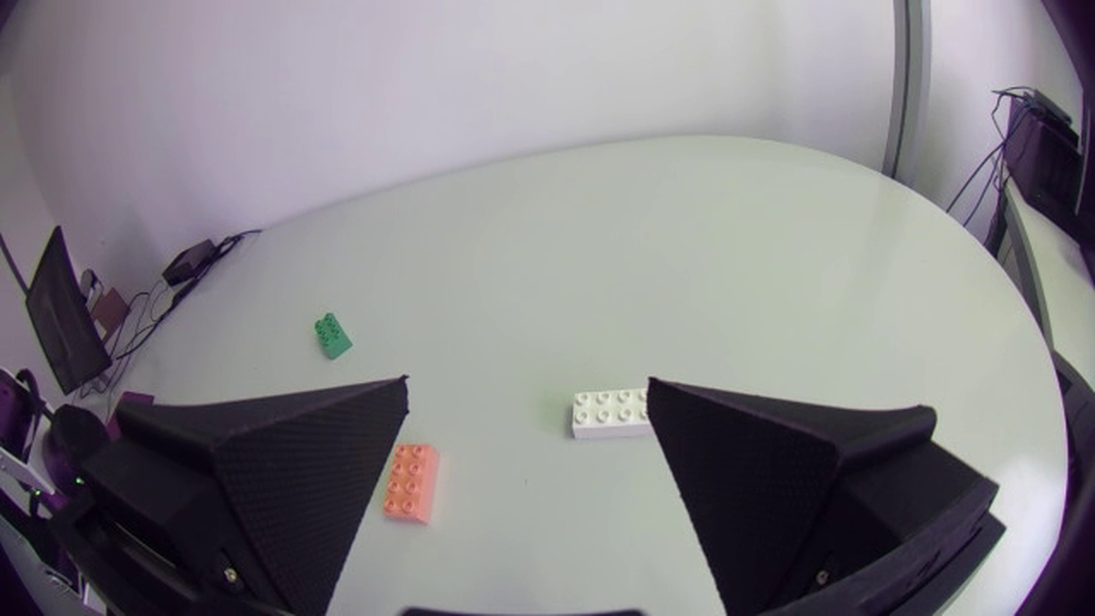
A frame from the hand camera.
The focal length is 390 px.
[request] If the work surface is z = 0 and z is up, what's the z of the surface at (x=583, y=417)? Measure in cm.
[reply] ~2.0 centimetres.
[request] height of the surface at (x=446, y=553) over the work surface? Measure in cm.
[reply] ~0.0 centimetres.
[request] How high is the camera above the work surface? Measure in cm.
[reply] ~27.2 centimetres.
